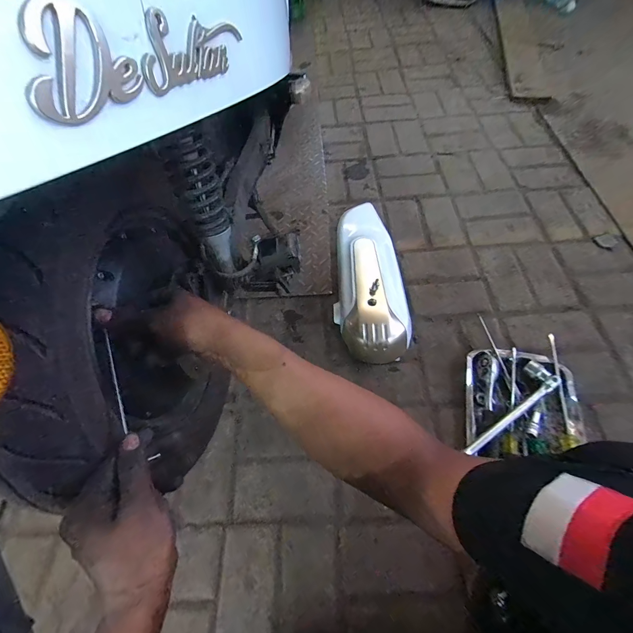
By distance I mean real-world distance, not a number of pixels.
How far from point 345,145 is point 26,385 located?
118.4cm

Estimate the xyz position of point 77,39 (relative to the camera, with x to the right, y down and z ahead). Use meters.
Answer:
(-0.101, -0.117, 0.126)

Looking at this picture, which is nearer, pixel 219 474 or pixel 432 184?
pixel 219 474

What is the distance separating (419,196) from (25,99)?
98.4 centimetres

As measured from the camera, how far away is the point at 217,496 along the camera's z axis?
0.59 m

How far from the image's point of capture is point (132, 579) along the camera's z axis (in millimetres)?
221

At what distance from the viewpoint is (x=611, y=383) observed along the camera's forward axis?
2.168 ft

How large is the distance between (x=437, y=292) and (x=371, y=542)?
571 millimetres

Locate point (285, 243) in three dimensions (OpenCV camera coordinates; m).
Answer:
(-0.046, -0.110, 0.448)

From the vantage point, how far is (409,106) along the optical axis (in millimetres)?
1228

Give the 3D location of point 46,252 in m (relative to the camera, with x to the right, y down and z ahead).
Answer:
(-0.215, -0.051, 0.237)

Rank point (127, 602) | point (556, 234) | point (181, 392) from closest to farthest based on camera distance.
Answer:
1. point (127, 602)
2. point (181, 392)
3. point (556, 234)

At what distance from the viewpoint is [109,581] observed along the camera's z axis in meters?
0.22

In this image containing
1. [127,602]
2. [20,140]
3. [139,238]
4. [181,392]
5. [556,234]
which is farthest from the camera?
[556,234]

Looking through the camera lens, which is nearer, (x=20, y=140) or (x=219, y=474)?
(x=20, y=140)

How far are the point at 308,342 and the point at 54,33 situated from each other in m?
0.65

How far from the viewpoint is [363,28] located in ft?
4.74

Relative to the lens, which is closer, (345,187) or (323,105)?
(345,187)

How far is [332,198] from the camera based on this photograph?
96.2 centimetres

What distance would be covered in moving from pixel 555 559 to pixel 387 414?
0.494 feet

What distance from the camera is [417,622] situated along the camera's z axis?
46.6 centimetres

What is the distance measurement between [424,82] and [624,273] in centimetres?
95.6

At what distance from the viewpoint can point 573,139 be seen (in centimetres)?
100.5
